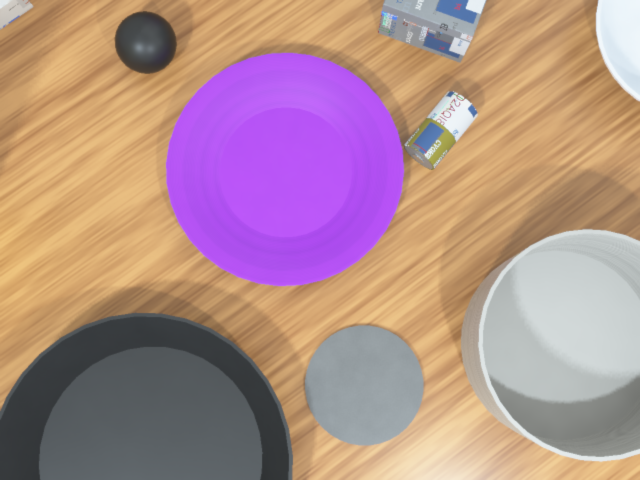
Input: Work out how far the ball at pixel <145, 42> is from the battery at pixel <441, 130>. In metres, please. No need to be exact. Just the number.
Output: 0.26
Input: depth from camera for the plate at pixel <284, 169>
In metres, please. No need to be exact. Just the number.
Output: 0.73
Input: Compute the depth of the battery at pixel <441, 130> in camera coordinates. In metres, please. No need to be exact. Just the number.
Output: 0.70
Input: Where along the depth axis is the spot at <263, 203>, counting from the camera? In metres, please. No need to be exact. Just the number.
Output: 0.73
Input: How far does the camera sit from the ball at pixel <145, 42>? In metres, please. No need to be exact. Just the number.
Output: 0.70
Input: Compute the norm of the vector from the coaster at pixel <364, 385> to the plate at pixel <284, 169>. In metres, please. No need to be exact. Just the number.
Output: 0.20
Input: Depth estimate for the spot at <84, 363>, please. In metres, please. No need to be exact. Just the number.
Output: 0.70
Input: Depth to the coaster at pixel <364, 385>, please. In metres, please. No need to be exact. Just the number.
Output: 0.70
